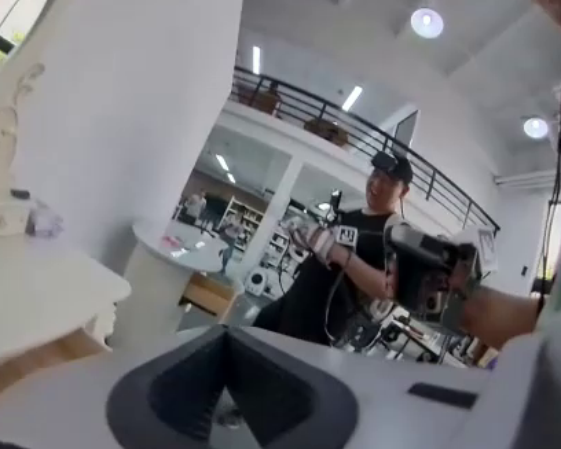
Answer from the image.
Q1. From the camera, how far is the spot at pixel column 239, row 194? Round it. Spell it out.
A1. Seven hundred thirty-three centimetres.

Q2. how far away is the spot at pixel column 274, row 61 from the camera in this shot
Round it. Spell it out.
A2. Five hundred seventeen centimetres.

Q3. From this vantage point, how far off is the spot at pixel column 96, row 217? Round it. Spell it out.
A3. Sixty-nine centimetres.

